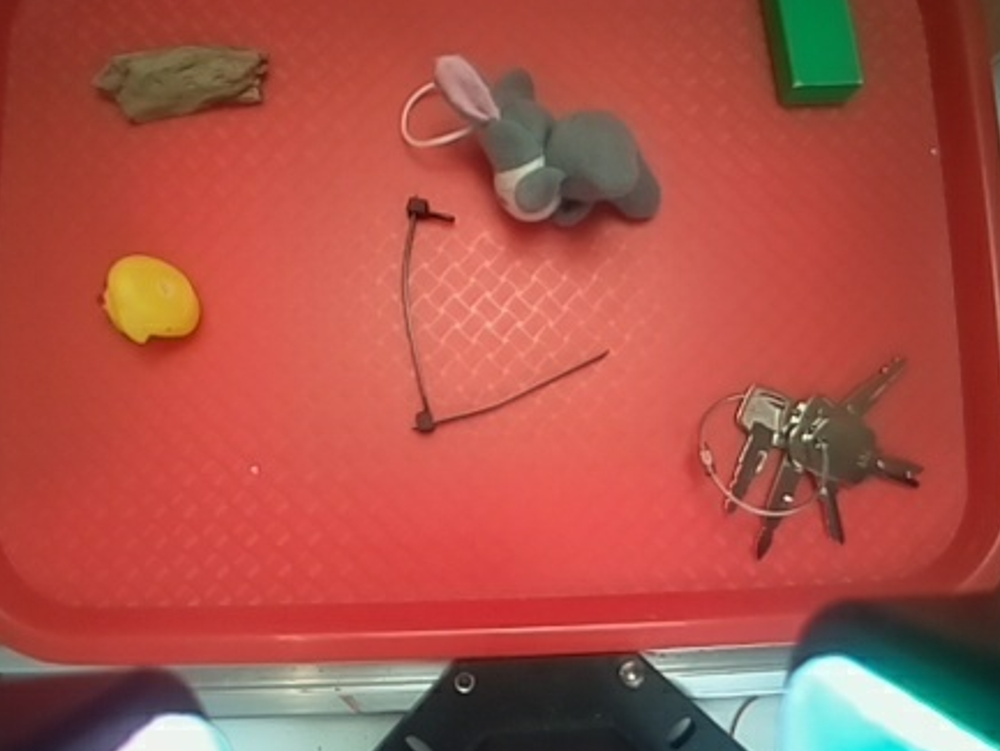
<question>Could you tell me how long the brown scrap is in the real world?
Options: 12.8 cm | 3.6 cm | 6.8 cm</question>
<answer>6.8 cm</answer>
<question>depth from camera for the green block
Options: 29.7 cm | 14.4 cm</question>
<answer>29.7 cm</answer>
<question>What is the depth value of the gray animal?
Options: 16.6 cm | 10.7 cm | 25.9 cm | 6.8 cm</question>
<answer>25.9 cm</answer>
